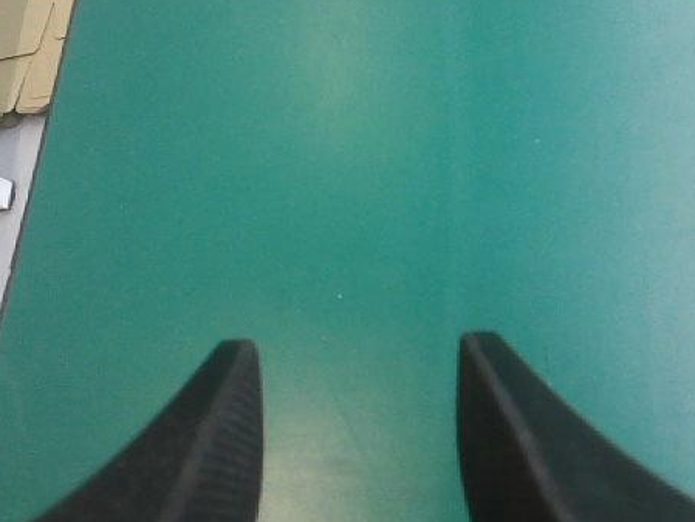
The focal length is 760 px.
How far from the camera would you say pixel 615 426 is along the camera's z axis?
0.254 m

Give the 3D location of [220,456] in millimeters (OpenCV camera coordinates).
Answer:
(-15, 23, 93)

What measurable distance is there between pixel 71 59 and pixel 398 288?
0.639 feet

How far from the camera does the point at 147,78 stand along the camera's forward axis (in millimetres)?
340

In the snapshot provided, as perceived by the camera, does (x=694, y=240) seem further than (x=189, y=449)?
Yes

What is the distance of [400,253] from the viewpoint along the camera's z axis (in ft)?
0.942

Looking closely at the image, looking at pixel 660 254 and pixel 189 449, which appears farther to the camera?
pixel 660 254

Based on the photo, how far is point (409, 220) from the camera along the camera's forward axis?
289 millimetres

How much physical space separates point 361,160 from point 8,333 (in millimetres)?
169

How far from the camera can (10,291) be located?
1.106 ft

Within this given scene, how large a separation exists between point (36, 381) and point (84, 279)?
4.5 centimetres

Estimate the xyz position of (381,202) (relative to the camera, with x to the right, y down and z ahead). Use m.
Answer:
(0.013, -0.023, 0.294)

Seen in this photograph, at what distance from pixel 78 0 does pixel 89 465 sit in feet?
0.701

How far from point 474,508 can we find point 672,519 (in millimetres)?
43

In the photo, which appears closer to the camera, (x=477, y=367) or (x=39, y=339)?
(x=477, y=367)

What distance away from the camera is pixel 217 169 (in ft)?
1.048

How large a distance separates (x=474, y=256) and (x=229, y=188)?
0.106 m

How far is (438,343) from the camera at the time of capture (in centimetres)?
27.6

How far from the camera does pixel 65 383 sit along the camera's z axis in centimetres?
32.0

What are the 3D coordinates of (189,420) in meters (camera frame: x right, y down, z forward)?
(-0.019, 0.019, 0.093)

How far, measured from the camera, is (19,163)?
49.24 inches
